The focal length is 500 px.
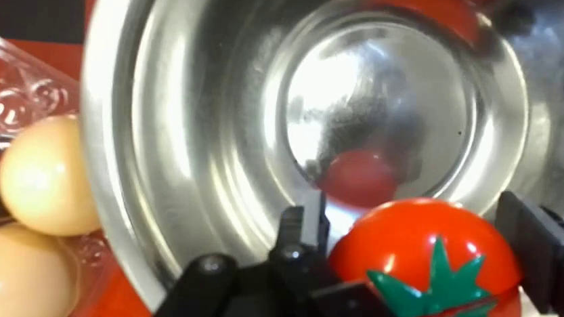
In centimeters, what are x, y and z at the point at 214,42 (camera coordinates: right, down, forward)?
(-2.4, -4.2, 18.1)

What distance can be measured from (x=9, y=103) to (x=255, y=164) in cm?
11.2

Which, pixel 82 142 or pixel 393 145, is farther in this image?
pixel 393 145

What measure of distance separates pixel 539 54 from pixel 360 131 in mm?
79

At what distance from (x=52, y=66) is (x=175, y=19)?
91 millimetres

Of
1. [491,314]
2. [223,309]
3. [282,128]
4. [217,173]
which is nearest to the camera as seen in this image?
[223,309]

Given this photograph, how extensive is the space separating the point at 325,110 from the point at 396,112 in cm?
3.1

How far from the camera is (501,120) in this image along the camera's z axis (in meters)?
0.208

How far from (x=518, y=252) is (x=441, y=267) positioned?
0.102ft

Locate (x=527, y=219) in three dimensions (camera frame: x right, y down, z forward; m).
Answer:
(0.071, 0.018, 0.139)

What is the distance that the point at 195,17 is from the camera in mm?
170

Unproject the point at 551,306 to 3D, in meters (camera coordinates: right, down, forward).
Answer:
(0.071, 0.039, 0.126)

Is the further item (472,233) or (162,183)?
(162,183)

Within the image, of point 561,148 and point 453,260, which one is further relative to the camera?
point 561,148

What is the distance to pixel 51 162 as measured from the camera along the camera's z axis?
0.570ft

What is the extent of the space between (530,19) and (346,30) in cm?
7.4

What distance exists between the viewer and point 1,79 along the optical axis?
227mm

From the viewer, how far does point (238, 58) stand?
19.3 cm

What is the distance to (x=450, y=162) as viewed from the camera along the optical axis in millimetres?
215

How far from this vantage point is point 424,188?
217 millimetres

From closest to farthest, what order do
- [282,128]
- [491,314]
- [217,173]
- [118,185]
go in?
1. [491,314]
2. [118,185]
3. [217,173]
4. [282,128]

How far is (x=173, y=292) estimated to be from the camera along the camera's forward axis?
0.109 m

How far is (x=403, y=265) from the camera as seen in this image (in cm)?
13.3
